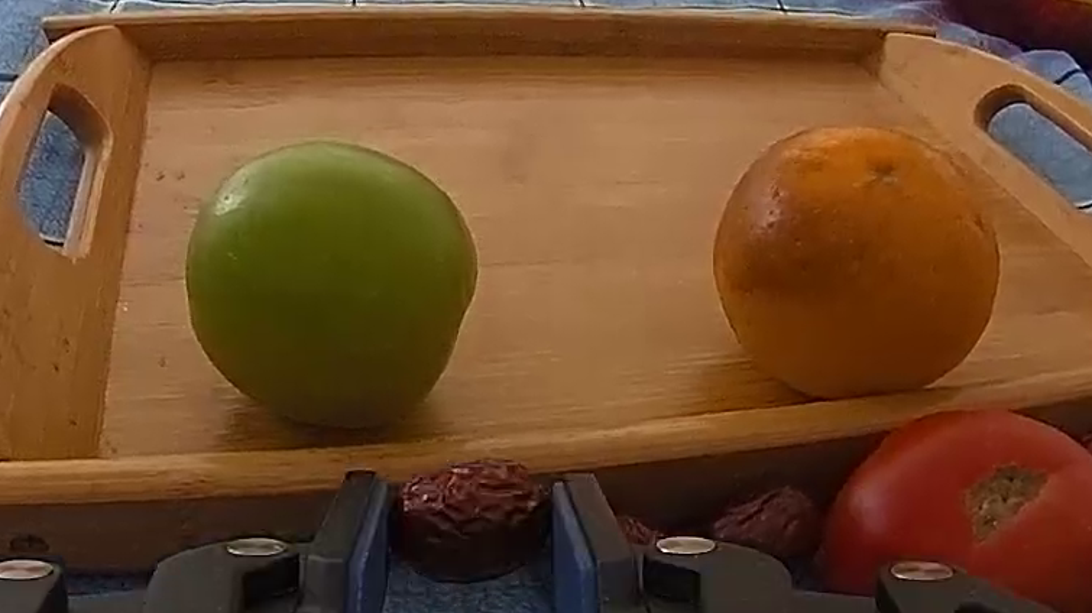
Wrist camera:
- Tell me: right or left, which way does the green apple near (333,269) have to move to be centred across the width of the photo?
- Right
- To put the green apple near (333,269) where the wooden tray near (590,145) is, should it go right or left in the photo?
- Right
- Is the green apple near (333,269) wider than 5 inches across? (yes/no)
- No
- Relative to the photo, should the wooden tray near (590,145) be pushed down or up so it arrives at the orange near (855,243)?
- Down
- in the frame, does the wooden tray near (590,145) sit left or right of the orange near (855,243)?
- Left
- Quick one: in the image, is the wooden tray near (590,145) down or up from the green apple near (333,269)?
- Up
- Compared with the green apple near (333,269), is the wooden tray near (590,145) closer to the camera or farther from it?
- Farther
